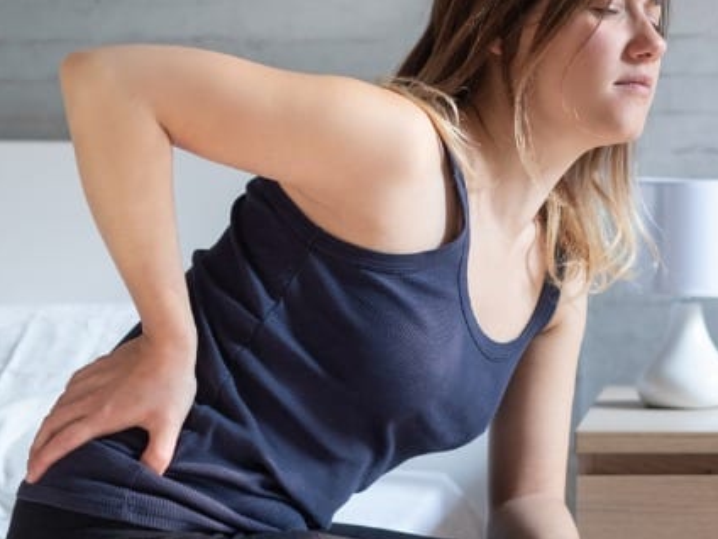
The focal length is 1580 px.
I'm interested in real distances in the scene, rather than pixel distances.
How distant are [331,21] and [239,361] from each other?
2.00 m

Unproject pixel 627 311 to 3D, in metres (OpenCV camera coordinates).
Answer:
(0.55, 0.08, 3.23)

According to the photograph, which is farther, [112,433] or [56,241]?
[56,241]

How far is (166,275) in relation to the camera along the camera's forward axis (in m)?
1.29

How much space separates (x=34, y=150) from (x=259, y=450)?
1909 mm

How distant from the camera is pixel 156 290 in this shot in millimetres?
1288

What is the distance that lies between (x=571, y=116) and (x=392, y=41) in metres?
1.84

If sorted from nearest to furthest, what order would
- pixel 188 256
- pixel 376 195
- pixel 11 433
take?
pixel 376 195, pixel 11 433, pixel 188 256

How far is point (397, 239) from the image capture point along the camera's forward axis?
1.28 metres

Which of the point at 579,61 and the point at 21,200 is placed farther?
the point at 21,200

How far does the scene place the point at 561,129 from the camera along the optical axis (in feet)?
4.69

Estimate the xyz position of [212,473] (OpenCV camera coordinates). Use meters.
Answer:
(-0.12, 0.17, 1.29)

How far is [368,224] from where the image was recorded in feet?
4.16

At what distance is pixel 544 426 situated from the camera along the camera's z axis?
64.5 inches

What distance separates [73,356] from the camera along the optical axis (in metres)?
2.72

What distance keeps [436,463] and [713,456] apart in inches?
21.7

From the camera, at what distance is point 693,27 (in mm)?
3180

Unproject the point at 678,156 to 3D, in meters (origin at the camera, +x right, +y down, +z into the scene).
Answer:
(0.64, -0.23, 3.21)

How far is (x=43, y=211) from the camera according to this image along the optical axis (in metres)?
3.08

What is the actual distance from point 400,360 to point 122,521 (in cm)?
26

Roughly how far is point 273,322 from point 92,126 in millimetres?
219

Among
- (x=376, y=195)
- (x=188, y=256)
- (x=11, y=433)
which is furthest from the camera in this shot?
(x=188, y=256)

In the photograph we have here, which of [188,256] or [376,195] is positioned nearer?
[376,195]
